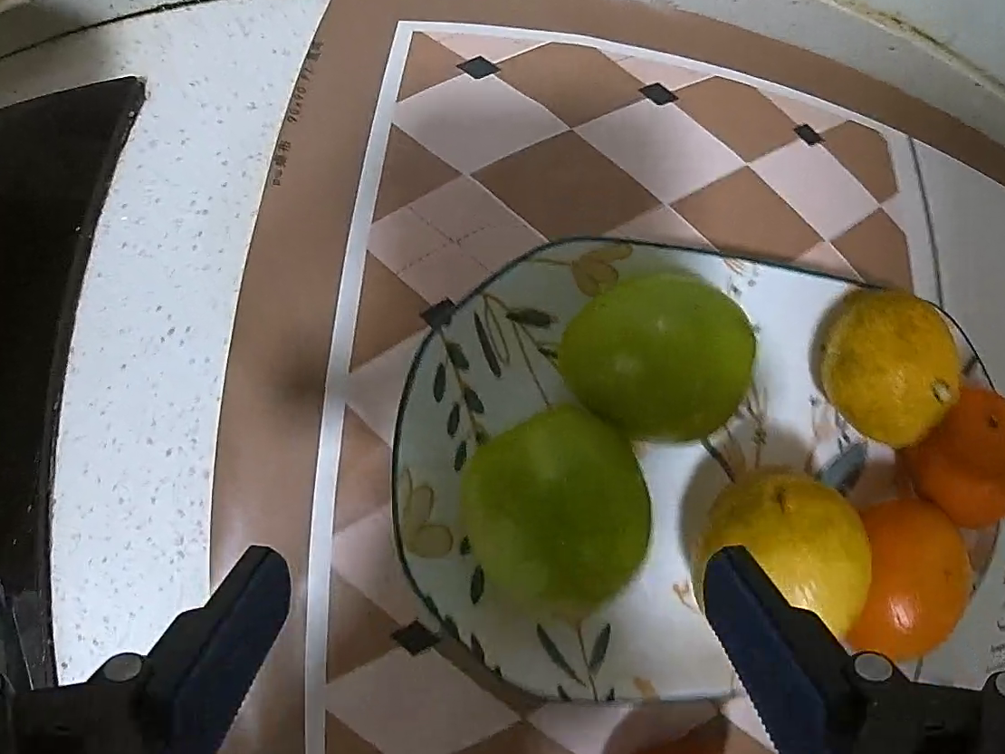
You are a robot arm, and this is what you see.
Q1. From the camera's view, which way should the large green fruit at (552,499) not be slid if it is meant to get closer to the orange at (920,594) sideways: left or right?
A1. Left

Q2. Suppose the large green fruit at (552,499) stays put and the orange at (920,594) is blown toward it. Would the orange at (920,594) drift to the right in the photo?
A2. No

